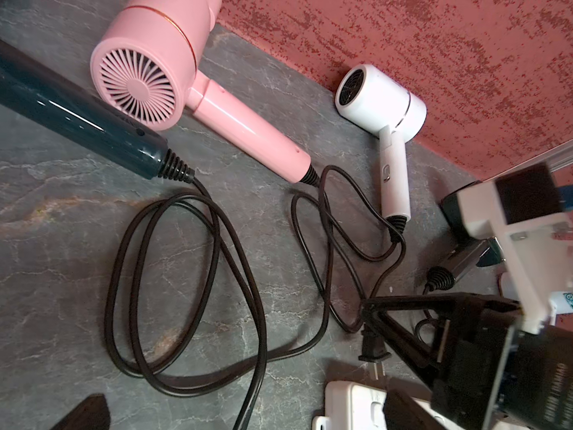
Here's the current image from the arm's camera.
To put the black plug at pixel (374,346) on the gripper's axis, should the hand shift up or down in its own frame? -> down
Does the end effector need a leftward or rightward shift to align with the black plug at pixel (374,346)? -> right
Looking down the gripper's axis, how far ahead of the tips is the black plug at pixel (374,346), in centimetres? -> 13.3 cm
